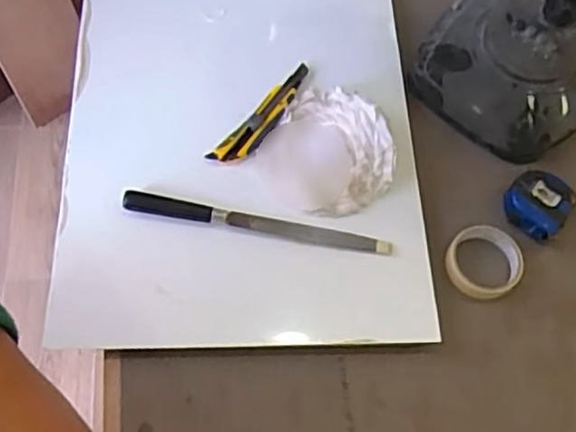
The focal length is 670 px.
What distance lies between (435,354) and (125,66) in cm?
69.2

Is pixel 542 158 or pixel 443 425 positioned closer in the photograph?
pixel 443 425

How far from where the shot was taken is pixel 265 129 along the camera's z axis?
0.862 meters

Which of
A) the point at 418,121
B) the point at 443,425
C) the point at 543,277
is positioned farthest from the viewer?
the point at 418,121

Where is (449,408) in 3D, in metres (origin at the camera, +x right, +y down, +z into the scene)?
(0.181, 0.217, 0.762)

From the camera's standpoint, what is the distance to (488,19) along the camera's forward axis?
93.6cm

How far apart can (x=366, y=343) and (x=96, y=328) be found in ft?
1.004

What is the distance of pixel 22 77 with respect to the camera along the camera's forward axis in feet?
4.937

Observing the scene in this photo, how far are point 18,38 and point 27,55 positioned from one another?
45mm

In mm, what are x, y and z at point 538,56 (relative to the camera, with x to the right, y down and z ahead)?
(336, -214, 923)

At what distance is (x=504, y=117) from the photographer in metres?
0.900

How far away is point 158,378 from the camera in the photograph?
2.452 feet

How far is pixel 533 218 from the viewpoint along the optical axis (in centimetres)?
84.0

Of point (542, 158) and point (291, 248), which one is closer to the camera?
point (291, 248)

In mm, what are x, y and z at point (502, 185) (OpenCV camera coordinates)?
(279, -39, 889)

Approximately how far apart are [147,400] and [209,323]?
10.8cm

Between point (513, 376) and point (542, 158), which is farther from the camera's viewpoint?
point (542, 158)

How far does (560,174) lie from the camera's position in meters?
0.885

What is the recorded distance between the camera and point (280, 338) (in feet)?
2.471

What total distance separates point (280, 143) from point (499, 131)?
0.287 metres

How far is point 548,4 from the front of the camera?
36.19 inches

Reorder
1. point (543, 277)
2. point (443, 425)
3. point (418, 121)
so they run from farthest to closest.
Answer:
point (418, 121), point (543, 277), point (443, 425)

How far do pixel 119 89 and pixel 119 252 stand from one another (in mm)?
448
